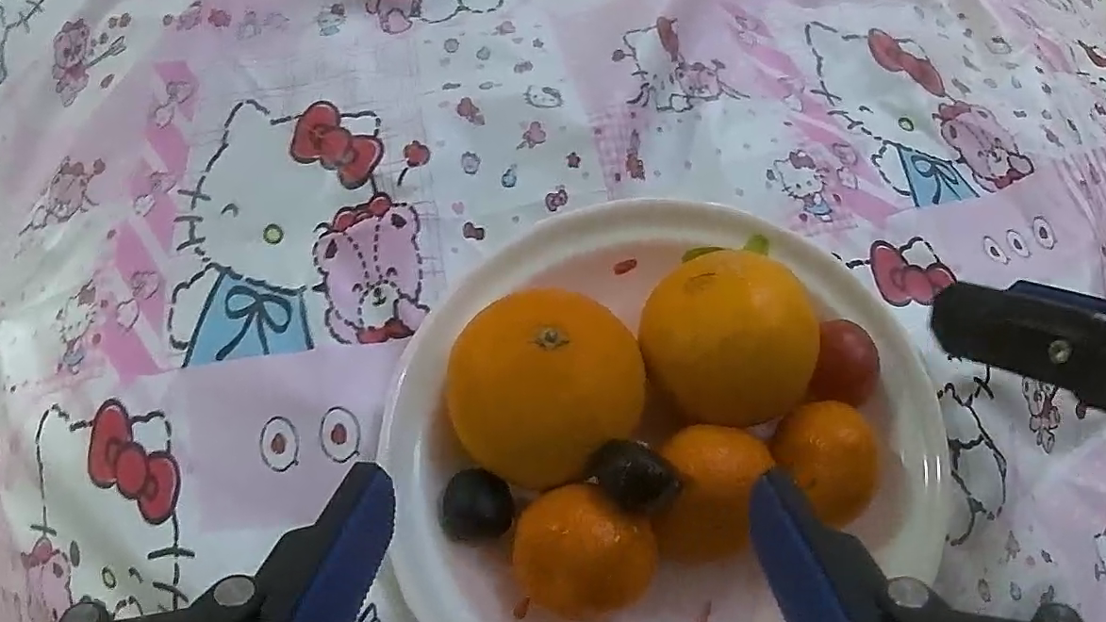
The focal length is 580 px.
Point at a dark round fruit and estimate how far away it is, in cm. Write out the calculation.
Location: (479, 499)
Edge pixels: (440, 504), (514, 504)
Span in pixels = 514 - 440 = 74 px
Actual span ≈ 2.3 cm
Depth = focal length * actual span / span in pixels = 580 * 2.3 / 74 = 18.0 cm
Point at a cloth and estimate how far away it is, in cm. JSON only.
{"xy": [389, 23], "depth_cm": 27.2}
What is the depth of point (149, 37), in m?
0.241
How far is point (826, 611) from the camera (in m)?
0.074
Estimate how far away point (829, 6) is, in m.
0.302
